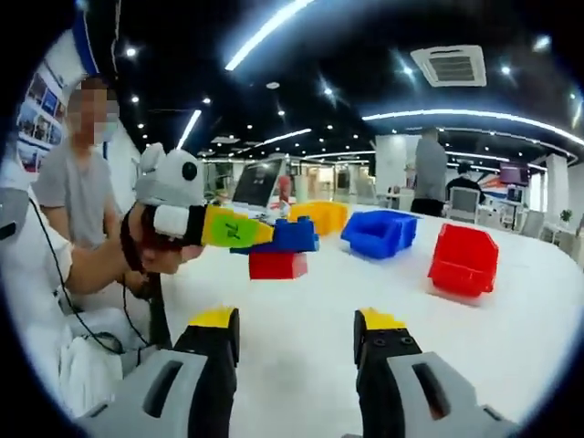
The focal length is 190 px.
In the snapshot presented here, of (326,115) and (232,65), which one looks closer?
(232,65)

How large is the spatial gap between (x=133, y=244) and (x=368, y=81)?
351.4 cm

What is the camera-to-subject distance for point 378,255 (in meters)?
0.35

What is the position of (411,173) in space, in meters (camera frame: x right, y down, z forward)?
(2.440, -0.987, 3.432)

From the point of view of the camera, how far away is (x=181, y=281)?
0.25m

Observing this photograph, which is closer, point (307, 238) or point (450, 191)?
point (307, 238)

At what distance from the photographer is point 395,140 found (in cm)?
428.3

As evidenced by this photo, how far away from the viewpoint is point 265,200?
755 millimetres

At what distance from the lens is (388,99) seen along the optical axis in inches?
111.07

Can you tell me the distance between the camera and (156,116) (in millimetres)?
3146

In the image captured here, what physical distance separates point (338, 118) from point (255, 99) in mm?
1973

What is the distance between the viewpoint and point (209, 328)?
0.07m

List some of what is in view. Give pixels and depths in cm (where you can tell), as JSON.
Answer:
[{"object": "red block", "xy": [279, 265], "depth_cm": 12.7}, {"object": "white table", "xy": [334, 321], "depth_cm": 18.9}, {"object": "seated person", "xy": [78, 196]}, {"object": "blue block", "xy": [294, 234], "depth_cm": 12.8}]

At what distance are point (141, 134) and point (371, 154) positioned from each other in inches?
260.74

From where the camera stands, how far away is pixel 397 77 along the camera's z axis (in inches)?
81.09

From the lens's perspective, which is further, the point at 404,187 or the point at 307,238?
the point at 404,187

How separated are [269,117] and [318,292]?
4.74 m

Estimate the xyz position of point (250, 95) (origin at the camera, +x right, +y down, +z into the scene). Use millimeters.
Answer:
(-881, -2440, 3094)
